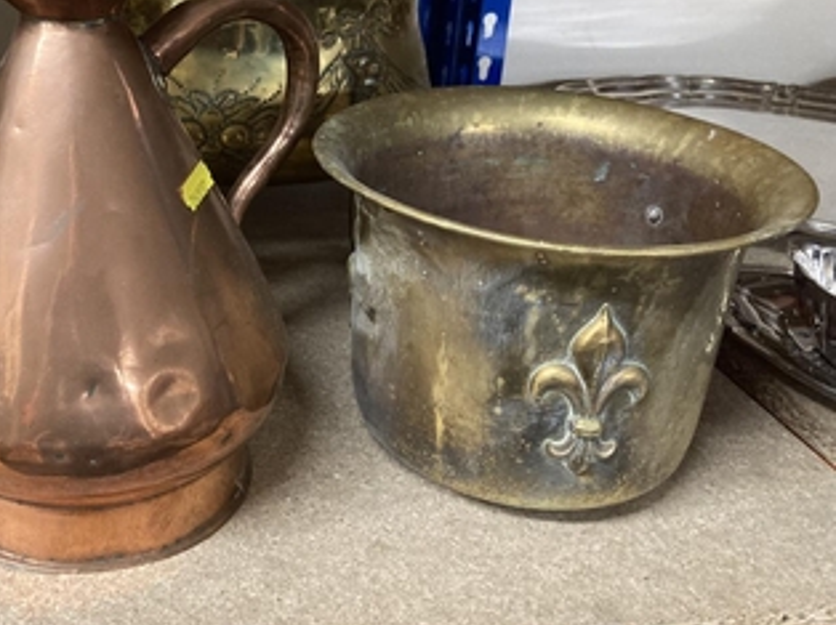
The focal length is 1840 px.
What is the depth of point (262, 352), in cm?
87.3
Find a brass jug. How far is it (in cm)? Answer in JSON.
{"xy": [89, 272], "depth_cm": 82.2}
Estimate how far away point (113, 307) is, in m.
0.823
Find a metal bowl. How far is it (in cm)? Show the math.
Pixel: (544, 280)
Endpoints: (363, 413), (746, 136)
Span in the image = sqrt((746 - 363)**2 + (413 - 136)**2) = 473 px
True span ~ 22.9 cm
Depth = focal length * true span / span in the image = 1840 * 22.9 / 473 = 89.1 cm
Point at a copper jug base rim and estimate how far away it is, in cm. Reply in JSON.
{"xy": [89, 522], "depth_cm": 86.7}
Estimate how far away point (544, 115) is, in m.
1.019
